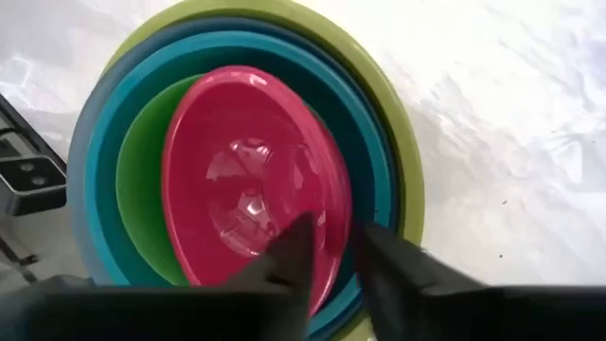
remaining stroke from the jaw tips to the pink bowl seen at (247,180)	3 centimetres
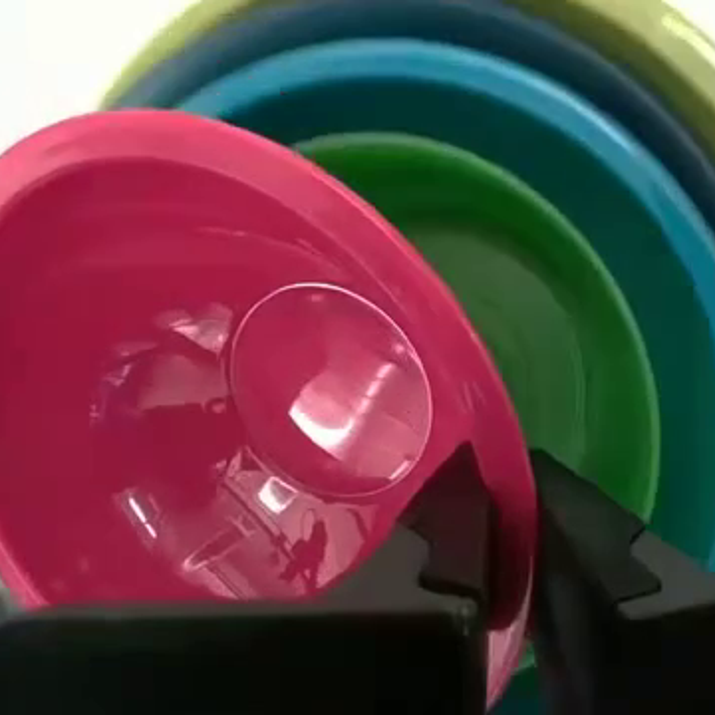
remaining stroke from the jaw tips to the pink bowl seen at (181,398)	4 centimetres
